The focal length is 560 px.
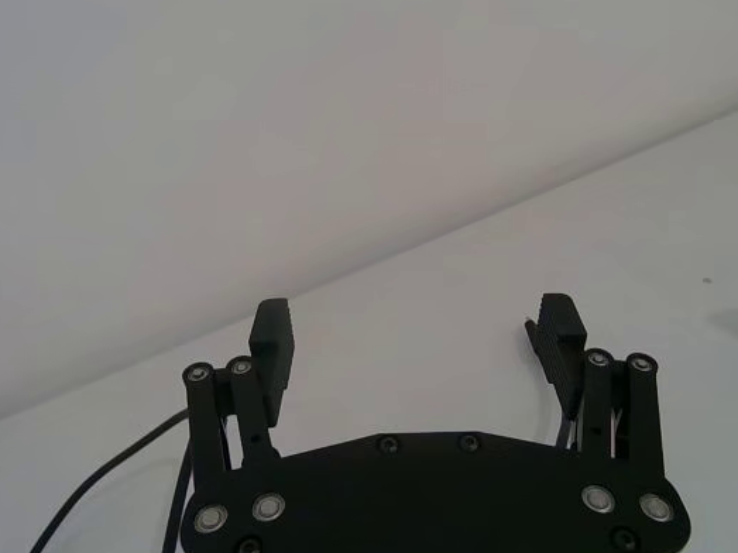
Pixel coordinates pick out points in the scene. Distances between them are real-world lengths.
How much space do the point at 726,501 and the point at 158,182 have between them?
0.382m

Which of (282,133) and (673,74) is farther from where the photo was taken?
(673,74)

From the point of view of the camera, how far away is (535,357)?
36.0 centimetres

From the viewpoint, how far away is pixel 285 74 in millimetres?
399

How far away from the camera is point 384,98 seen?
43.2 centimetres

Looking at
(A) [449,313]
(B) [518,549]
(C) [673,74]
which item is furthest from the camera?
(C) [673,74]

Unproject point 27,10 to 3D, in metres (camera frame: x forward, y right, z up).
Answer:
(0.332, -0.199, 0.155)

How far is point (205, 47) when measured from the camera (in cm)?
37.4

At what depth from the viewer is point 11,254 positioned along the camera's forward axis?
375 mm

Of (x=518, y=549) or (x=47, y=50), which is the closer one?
(x=518, y=549)

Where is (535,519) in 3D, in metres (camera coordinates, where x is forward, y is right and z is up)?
(0.097, 0.030, -0.044)

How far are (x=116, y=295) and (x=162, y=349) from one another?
0.061 meters

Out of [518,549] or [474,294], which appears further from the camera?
[474,294]

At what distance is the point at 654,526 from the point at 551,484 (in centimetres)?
1.9

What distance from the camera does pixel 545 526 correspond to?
0.314 feet

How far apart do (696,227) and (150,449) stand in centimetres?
44.1

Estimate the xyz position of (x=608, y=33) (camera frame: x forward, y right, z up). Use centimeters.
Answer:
(48.9, 21.7, 22.0)

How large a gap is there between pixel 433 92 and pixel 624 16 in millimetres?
203

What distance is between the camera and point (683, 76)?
1.771 feet

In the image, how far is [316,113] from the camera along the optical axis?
41.7 cm

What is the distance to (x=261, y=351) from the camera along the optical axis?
158mm

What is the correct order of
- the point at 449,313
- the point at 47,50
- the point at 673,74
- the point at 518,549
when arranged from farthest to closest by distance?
the point at 673,74
the point at 449,313
the point at 47,50
the point at 518,549

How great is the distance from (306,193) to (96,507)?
26.3cm
